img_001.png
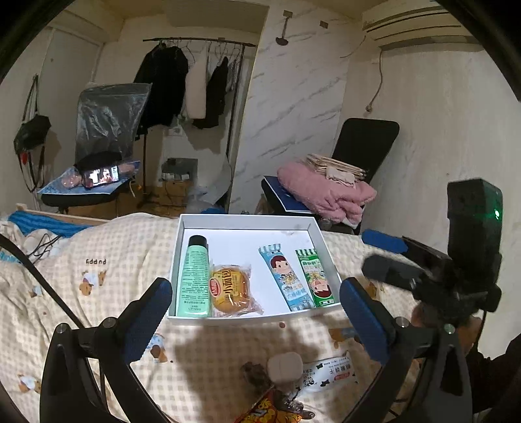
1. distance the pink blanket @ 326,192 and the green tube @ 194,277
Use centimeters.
55.8 centimetres.
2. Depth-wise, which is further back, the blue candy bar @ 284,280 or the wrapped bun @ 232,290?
The blue candy bar.
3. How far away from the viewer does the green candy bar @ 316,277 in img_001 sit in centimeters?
32.3 centimetres.
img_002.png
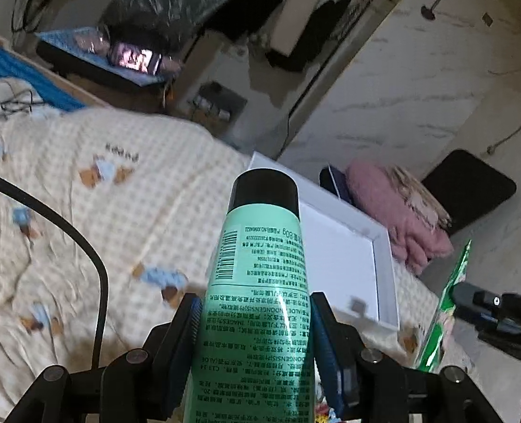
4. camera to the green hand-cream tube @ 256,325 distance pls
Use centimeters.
9.3 centimetres.
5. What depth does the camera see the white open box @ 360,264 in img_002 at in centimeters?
43.7 centimetres.
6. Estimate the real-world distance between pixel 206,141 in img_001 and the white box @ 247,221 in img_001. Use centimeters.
147.5 centimetres.
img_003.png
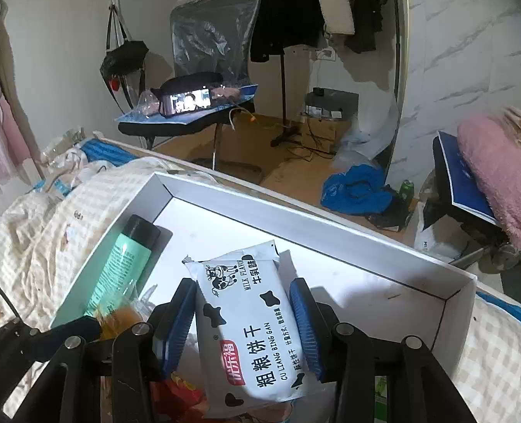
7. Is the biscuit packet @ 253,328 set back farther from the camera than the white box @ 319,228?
No.
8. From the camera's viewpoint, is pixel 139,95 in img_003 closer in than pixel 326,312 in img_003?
No.
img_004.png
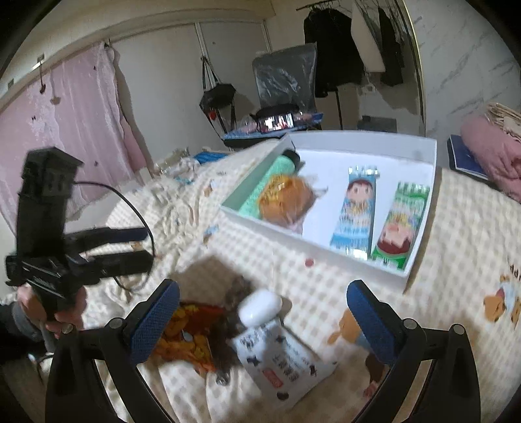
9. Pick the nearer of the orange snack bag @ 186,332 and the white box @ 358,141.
The orange snack bag.
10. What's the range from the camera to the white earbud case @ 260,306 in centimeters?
16.4 centimetres.
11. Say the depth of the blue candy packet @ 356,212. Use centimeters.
19.5 centimetres.
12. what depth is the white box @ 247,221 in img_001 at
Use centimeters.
38.0 centimetres.
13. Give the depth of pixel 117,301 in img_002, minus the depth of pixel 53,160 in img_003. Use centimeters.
-69.7 centimetres.
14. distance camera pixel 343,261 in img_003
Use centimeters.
15.0 centimetres.
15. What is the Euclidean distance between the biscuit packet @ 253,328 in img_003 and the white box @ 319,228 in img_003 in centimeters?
7.1 centimetres.
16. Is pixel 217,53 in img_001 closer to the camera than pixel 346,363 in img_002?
No.
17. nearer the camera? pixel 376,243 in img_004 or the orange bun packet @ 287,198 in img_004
Pixel 376,243 in img_004.
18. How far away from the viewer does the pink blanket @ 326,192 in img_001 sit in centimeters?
68.0 centimetres.
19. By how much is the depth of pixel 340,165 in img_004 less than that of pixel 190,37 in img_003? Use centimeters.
57.6 centimetres.
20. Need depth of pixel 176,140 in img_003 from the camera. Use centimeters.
170.7 centimetres.
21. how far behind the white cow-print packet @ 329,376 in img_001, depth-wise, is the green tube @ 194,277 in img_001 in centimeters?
8.9 centimetres.
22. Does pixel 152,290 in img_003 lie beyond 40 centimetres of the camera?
No.
